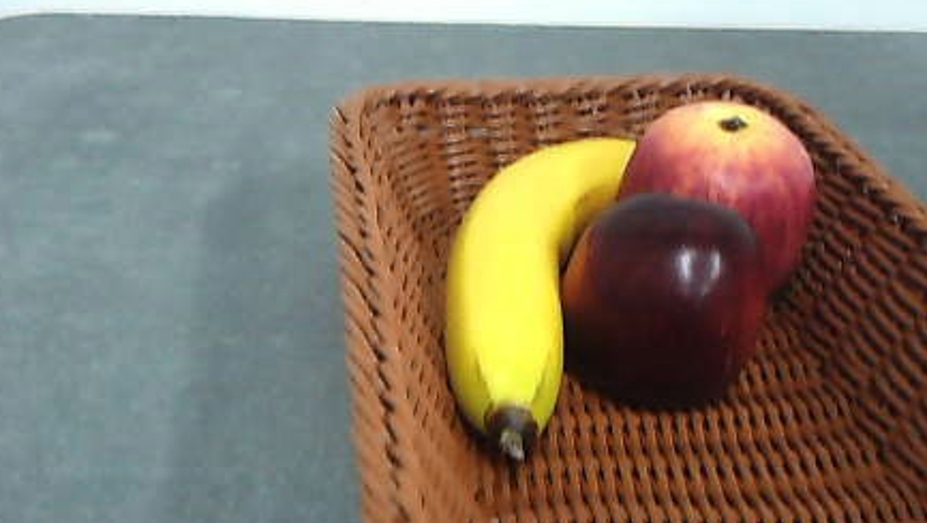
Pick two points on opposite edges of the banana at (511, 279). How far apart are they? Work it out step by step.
True size: about 4.0 cm
Edges: (449, 260), (559, 294)
Apparent size = sqrt((559 - 449)^2 + (294 - 260)^2) = 115 px
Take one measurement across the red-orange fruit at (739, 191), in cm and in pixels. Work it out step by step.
True size: about 6.8 cm
Edges: (655, 121), (803, 245)
Apparent size = sqrt((803 - 655)^2 + (245 - 121)^2) = 193 px
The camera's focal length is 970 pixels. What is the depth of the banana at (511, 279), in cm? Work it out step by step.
Distance from the camera = focal length * true size / apparent size = 970 * 4.0 / 115 = 33.7 cm
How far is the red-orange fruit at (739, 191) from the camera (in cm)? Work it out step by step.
Distance from the camera = focal length * true size / apparent size = 970 * 6.8 / 193 = 34.2 cm
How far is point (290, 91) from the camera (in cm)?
57.9
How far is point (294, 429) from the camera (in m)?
0.32
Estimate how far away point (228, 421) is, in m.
0.33
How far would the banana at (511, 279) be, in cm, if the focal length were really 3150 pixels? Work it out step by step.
Distance from the camera = focal length * true size / apparent size = 3150 * 4.0 / 115 = 109.6 cm
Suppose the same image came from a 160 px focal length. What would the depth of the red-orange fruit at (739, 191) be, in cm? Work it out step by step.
Distance from the camera = focal length * true size / apparent size = 160 * 6.8 / 193 = 5.6 cm
